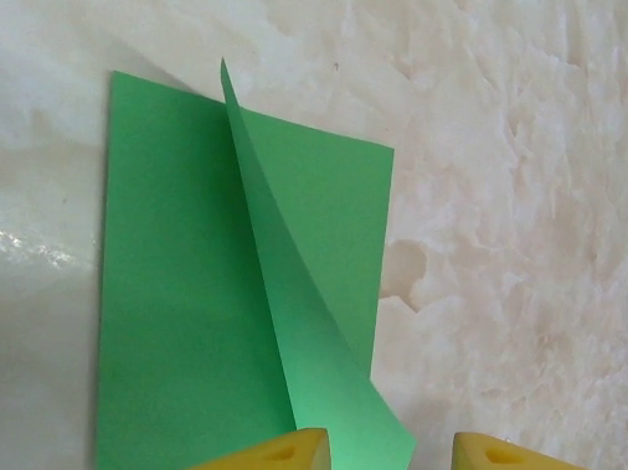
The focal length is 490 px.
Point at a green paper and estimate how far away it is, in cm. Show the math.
Pixel: (192, 391)
Edges: (103, 280), (262, 287)
Size in the image = √((262 - 103)² + (287 - 280)²) = 159 px
Real size ≈ 4.4 cm
Depth = focal length × real size / size in the image = 490 × 4.4 / 159 = 13.6 cm
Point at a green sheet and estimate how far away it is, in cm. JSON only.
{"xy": [253, 232], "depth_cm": 14.1}
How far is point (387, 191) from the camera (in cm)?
18.8
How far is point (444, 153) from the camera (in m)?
0.212
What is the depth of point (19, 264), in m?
0.106
